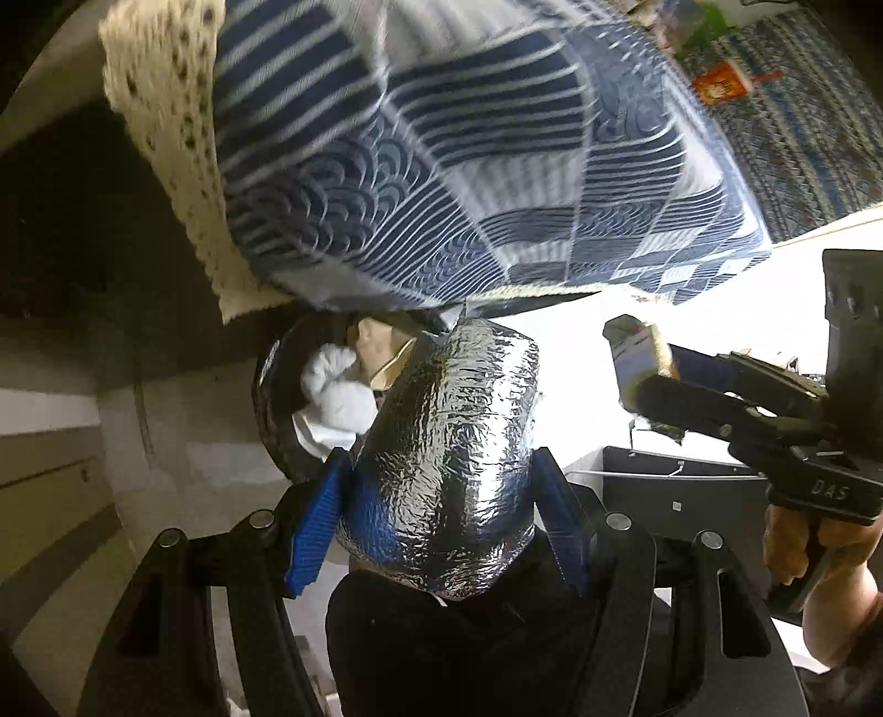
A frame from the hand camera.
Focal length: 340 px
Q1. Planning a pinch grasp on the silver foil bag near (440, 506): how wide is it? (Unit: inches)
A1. 2.0 inches

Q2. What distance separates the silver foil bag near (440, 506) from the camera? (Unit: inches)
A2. 3.4 inches

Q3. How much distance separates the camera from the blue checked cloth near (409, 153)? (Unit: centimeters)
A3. 12.4 centimeters

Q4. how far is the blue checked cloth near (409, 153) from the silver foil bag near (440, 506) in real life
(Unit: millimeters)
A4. 135 millimeters

